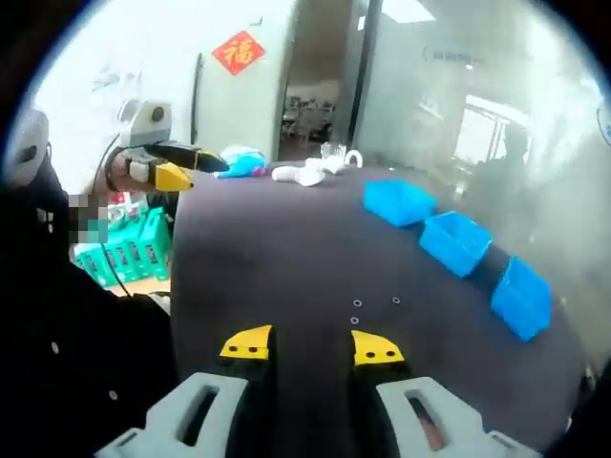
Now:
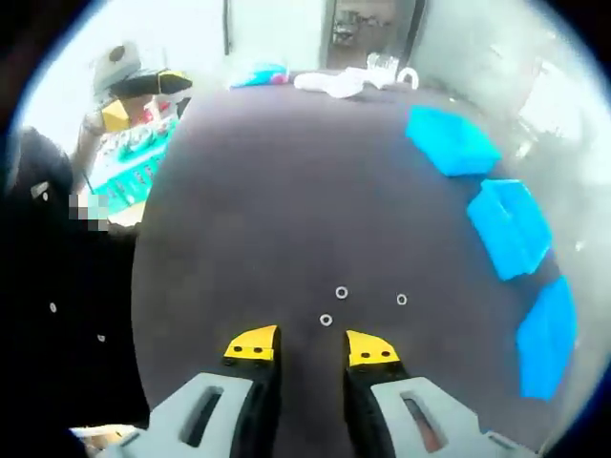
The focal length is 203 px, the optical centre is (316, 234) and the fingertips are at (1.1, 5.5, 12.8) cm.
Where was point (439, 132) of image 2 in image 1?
[387, 196]
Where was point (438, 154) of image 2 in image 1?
[388, 211]
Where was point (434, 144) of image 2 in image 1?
[384, 205]
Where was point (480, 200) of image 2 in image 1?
[426, 233]
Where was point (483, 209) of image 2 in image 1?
[430, 238]
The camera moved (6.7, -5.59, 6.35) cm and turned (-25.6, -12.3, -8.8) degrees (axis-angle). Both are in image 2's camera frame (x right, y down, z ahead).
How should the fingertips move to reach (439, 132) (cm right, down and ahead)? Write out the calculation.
In image 1: (387, 196)
Lens distortion: too large to triangulate
Depth: about 21.6 cm
Right of the camera: about 17.1 cm
Down from the camera: about -14.3 cm
From the fingertips = (right, down, depth) - fingertips = (17.1, -14.3, 21.6) - (1.1, 5.5, 12.8) = (16.0, -19.8, 8.8) cm
Would the fingertips close on that exact spot? no
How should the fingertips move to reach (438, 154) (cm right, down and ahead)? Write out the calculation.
In image 1: (388, 211)
Lens distortion: too large to triangulate
Depth: about 23.4 cm
Right of the camera: about 17.5 cm
Down from the camera: about -11.6 cm
From the fingertips = (right, down, depth) - fingertips = (17.5, -11.6, 23.4) - (1.1, 5.5, 12.8) = (16.4, -17.1, 10.6) cm
Would the fingertips close on that exact spot? no
